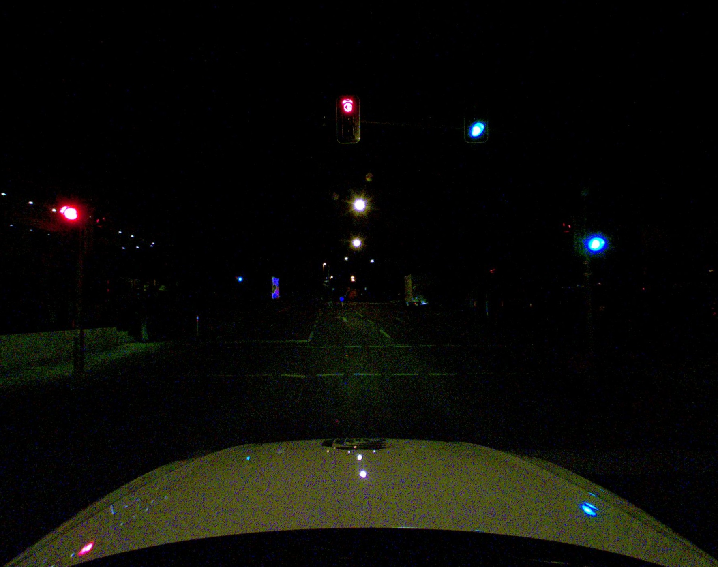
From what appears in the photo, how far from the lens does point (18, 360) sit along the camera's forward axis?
7729 millimetres

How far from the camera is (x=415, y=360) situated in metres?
8.85

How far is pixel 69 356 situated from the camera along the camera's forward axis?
903 cm

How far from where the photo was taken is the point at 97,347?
33.3 ft

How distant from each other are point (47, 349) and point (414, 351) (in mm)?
8436

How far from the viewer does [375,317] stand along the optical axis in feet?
78.6

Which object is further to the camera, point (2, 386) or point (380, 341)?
point (380, 341)

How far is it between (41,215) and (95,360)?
3.21 m

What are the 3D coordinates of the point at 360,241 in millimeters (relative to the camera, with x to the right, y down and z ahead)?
(259, -5168, 49061)

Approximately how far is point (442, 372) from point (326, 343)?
5281mm

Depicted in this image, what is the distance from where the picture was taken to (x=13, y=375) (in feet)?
22.7

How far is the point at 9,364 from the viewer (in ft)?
24.8

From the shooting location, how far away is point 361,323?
19.7 meters

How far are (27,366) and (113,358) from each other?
155 centimetres

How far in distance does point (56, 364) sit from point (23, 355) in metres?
0.58

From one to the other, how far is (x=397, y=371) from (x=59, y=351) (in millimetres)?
7680

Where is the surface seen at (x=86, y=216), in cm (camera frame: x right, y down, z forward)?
(-544, -132, 778)

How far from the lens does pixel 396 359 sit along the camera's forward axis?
9022 millimetres

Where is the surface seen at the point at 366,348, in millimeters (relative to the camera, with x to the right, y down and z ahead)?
(231, 1770, 10837)
